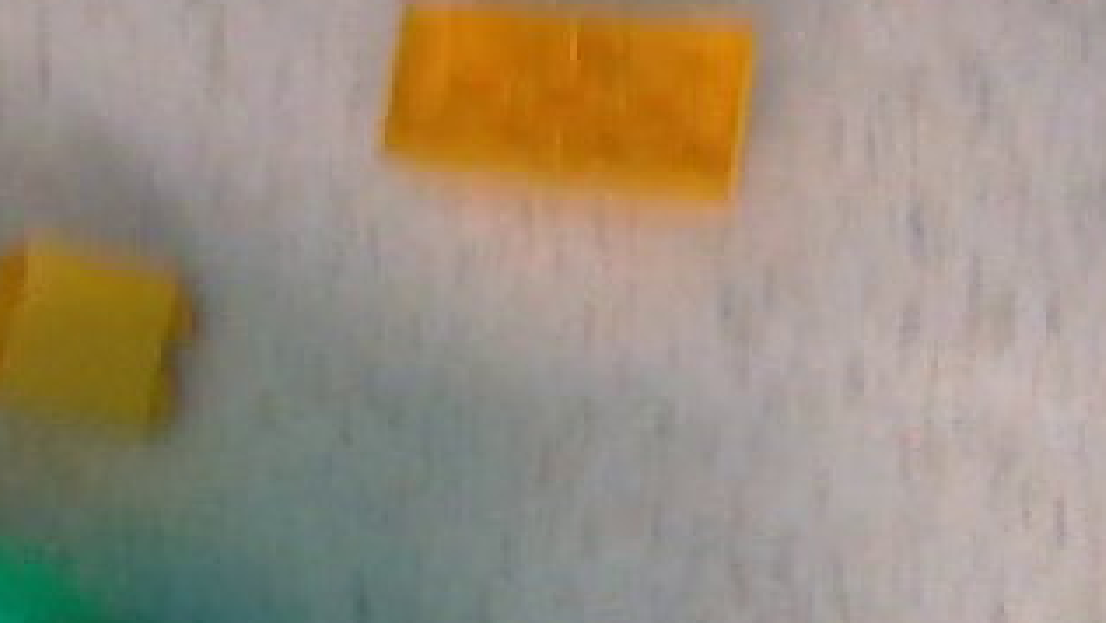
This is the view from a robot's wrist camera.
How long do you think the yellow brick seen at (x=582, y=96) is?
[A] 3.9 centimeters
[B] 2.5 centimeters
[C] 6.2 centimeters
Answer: C
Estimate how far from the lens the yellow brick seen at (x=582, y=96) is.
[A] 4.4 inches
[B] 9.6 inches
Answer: B
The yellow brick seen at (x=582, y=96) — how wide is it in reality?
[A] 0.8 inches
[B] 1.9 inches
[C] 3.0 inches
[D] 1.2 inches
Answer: D
